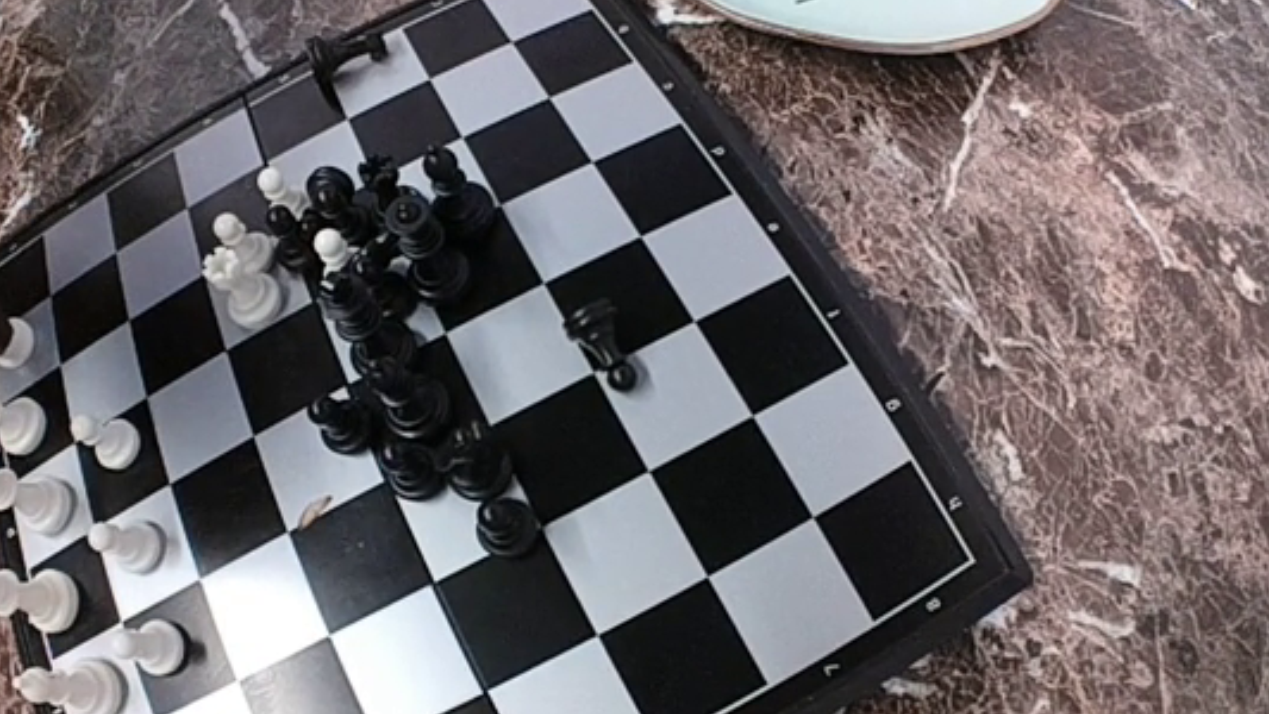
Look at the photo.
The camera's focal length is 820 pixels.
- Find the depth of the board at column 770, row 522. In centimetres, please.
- 20.7 centimetres
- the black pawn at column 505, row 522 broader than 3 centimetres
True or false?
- False
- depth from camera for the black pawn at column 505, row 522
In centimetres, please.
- 20.3 centimetres
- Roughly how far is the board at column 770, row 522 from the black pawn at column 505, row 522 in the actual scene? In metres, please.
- 0.068 metres
